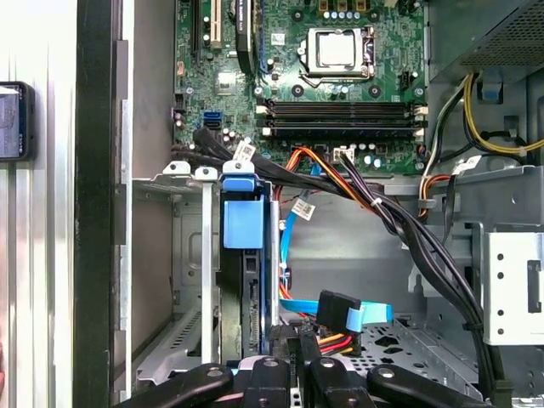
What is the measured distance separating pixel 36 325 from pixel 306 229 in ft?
0.968

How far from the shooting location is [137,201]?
244 millimetres

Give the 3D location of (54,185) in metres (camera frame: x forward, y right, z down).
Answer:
(0.344, -0.224, -0.023)

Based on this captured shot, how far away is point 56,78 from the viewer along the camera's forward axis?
0.345 m

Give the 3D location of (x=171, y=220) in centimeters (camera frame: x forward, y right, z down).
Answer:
(33.5, -10.0, 1.3)

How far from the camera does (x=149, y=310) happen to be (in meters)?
0.257

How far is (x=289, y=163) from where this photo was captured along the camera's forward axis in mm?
289

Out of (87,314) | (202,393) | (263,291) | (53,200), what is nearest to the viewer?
(202,393)

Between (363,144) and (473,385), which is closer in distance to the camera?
(473,385)

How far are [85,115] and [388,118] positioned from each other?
0.260m

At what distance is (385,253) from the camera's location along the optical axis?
344 millimetres

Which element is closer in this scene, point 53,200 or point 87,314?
point 87,314

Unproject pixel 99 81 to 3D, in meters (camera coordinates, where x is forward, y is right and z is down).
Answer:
(0.170, -0.088, -0.065)

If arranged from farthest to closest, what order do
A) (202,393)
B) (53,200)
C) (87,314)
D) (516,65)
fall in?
(53,200) > (516,65) > (87,314) > (202,393)

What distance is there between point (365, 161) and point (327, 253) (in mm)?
99

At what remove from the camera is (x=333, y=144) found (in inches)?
12.77

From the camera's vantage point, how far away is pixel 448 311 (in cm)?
29.3

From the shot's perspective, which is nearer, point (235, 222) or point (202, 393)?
point (202, 393)

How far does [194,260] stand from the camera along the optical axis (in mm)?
341

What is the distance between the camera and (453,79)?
0.331 meters

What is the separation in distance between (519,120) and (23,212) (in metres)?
0.517

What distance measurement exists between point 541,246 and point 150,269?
0.854ft

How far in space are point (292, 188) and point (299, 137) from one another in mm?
62
